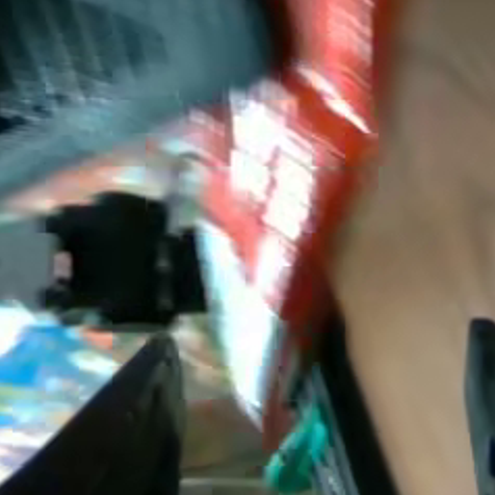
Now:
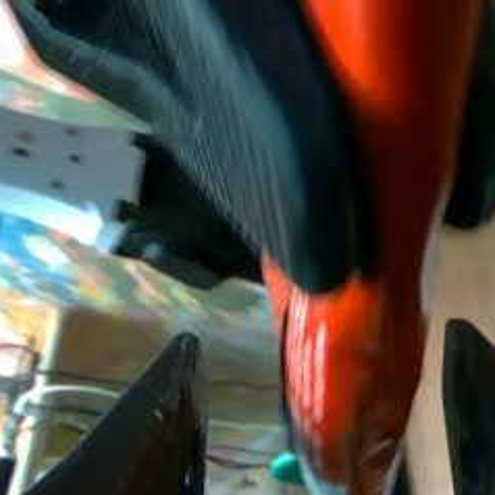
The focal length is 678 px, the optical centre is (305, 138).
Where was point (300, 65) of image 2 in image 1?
moved
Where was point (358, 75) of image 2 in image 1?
moved
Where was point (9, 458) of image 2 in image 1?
out of view
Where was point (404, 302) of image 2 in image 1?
on the gripper
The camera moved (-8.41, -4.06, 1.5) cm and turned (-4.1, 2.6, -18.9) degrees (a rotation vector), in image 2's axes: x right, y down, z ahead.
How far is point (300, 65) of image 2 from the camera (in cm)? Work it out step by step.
In image 1: it moved, so can't triangulate
Estimated depth ≈ 3.6 cm
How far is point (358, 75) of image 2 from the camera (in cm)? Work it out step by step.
In image 1: it moved, so can't triangulate
Estimated depth ≈ 3.5 cm
